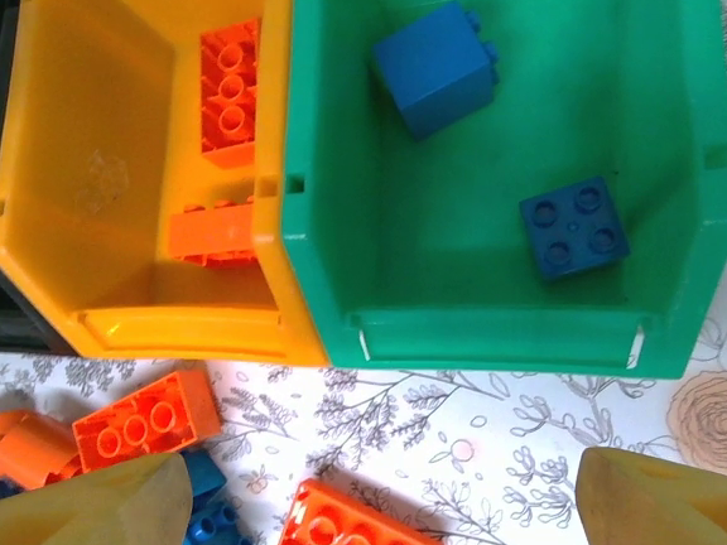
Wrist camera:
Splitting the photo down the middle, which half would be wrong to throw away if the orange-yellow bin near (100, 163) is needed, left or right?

left

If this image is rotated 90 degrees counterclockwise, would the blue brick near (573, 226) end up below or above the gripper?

above

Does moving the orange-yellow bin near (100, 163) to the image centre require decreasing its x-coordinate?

no

